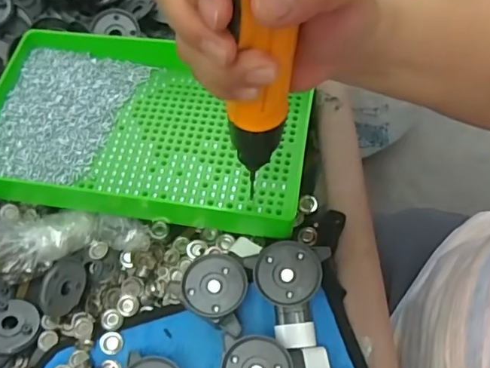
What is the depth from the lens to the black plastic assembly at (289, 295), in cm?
32.0
